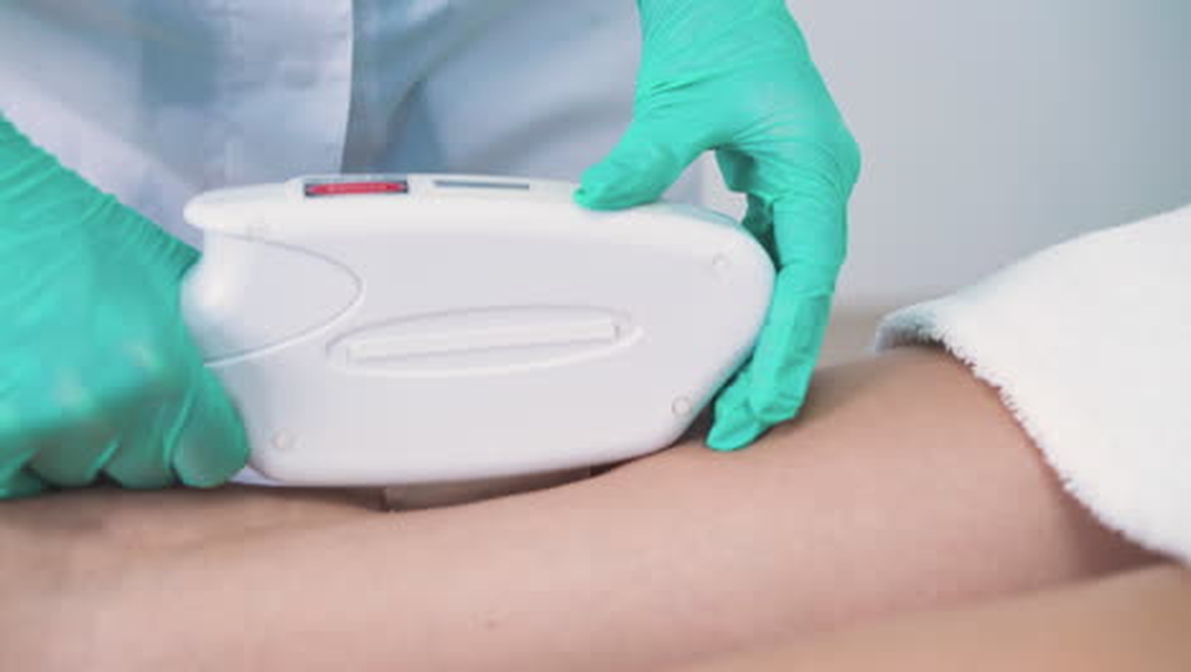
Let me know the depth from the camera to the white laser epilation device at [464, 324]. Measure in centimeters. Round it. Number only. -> 61
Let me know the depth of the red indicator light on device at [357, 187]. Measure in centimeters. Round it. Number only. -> 60
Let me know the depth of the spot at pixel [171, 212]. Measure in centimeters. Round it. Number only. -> 74
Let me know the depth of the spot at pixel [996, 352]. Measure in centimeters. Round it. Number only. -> 65
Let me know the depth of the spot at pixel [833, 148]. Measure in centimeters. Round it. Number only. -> 68
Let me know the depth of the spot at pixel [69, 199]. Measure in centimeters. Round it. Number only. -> 58
